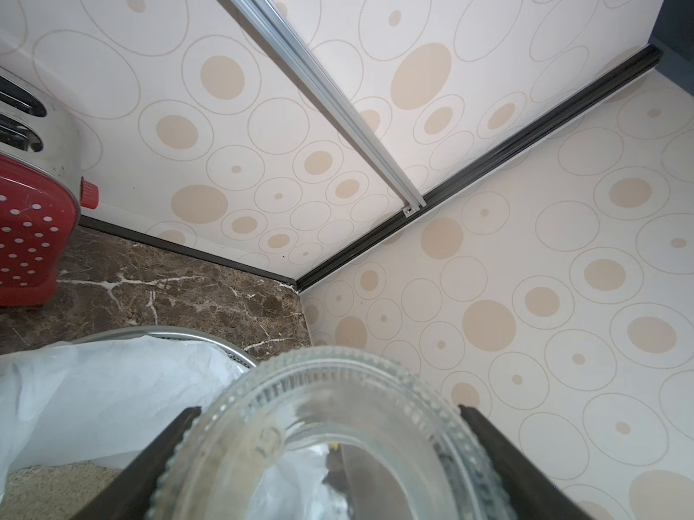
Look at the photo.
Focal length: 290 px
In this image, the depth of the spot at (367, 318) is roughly 82.2 cm.
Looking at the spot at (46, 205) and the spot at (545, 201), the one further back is the spot at (545, 201).
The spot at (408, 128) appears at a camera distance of 59.0 cm.
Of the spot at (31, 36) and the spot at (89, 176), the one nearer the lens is the spot at (31, 36).
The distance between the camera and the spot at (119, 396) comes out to 23.3 cm.
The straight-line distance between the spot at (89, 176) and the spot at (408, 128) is 56.9 cm.
